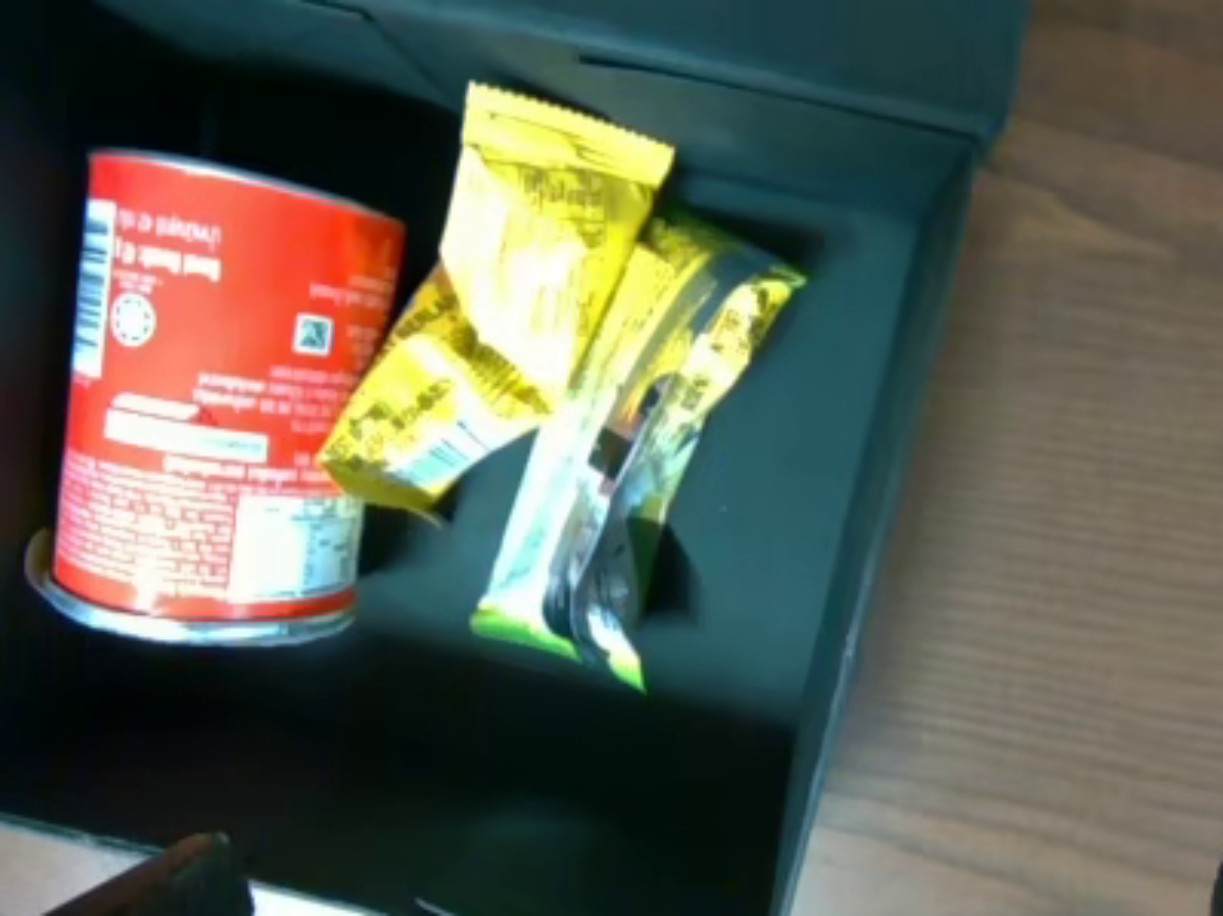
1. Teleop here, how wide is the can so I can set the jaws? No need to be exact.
54 millimeters.
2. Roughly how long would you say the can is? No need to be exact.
99 millimeters.
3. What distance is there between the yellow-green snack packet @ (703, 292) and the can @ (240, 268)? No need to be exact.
98 millimeters.
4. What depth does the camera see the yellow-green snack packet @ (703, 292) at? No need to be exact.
230 millimeters.
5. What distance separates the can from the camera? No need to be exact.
203 millimeters.
